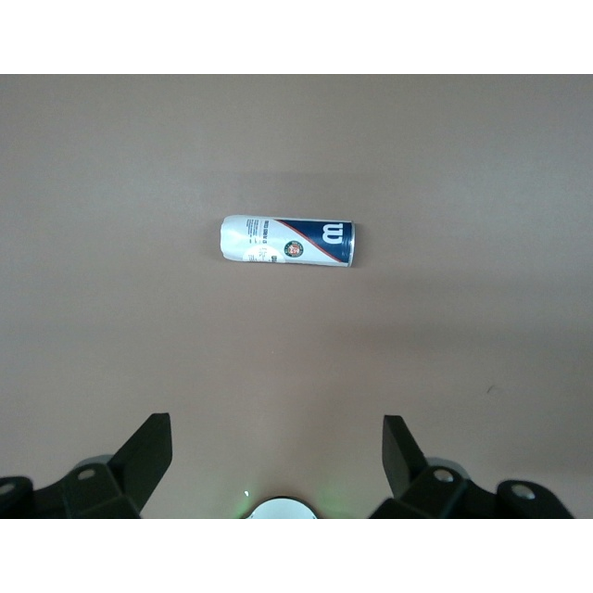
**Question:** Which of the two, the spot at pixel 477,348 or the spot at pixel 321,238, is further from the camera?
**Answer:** the spot at pixel 477,348

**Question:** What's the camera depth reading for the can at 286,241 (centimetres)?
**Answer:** 56.2cm

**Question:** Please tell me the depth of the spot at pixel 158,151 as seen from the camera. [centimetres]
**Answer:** 60.3cm

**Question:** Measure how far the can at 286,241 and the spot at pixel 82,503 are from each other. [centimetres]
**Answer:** 49.4cm

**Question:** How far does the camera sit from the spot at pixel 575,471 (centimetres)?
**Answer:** 70.5cm

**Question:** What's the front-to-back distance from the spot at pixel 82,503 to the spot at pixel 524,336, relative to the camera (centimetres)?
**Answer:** 56.1cm

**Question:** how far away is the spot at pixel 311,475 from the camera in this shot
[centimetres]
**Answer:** 71.5cm

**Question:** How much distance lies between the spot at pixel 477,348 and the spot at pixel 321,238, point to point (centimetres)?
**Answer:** 36.1cm

